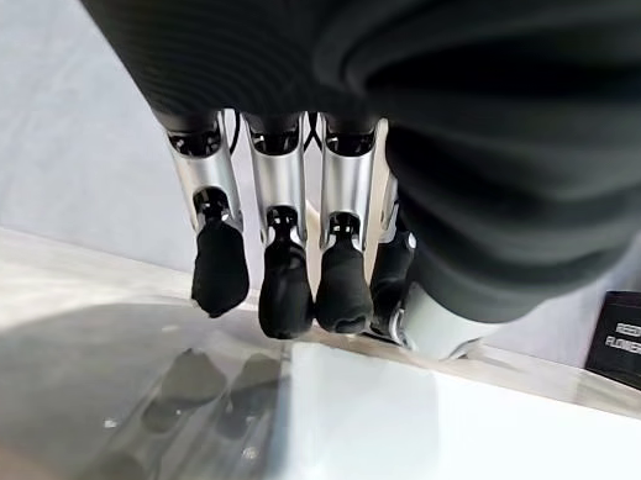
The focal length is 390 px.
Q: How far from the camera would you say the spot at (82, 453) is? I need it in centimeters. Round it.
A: 5
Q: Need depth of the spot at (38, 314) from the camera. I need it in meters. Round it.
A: 0.09
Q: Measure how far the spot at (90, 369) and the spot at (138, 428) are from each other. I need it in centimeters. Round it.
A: 2
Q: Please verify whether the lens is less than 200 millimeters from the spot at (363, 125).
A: yes
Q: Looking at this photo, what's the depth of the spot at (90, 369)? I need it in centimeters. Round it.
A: 7
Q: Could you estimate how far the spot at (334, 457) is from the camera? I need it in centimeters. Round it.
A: 7
